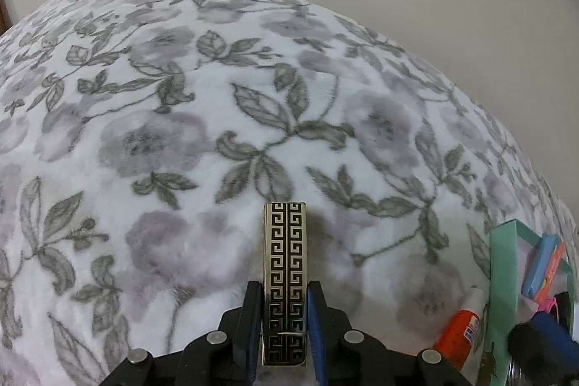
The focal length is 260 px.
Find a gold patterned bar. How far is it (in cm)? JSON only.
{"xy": [285, 263], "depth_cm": 11.9}
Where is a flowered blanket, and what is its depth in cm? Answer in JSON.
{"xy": [122, 138], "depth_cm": 13.6}
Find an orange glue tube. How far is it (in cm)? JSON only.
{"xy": [455, 342], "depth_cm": 12.0}
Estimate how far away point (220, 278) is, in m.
0.12
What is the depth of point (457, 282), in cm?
15.2
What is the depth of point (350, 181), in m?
0.16
